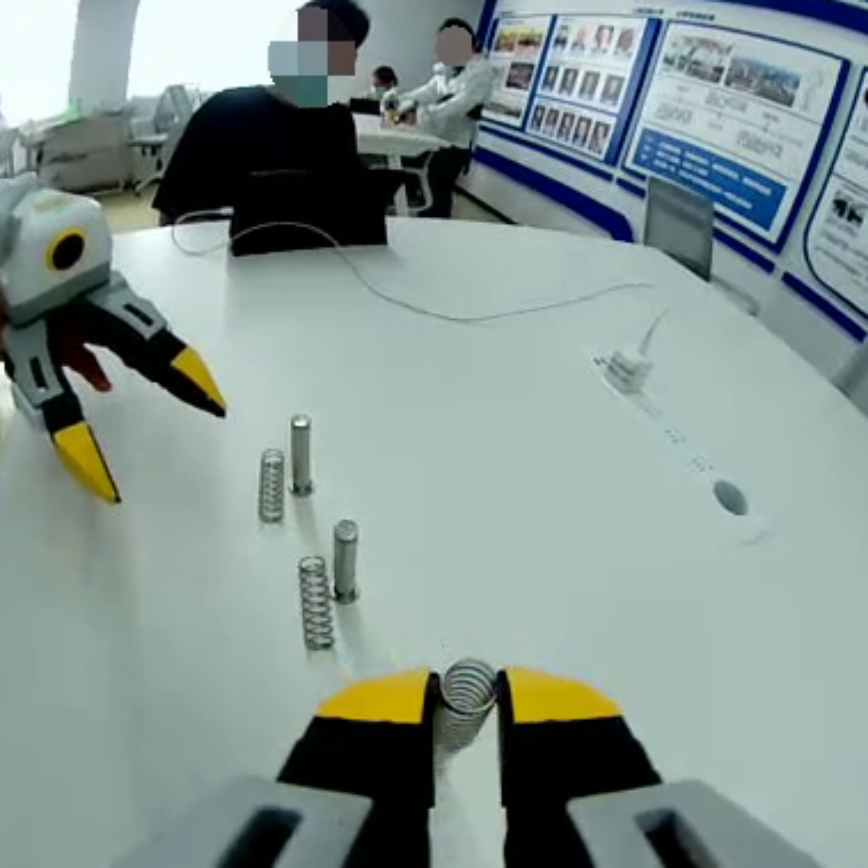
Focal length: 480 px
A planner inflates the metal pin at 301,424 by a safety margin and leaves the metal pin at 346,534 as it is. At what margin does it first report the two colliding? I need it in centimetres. 7.0
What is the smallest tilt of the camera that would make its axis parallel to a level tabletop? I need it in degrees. 40
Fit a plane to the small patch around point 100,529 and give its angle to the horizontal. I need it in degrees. 0
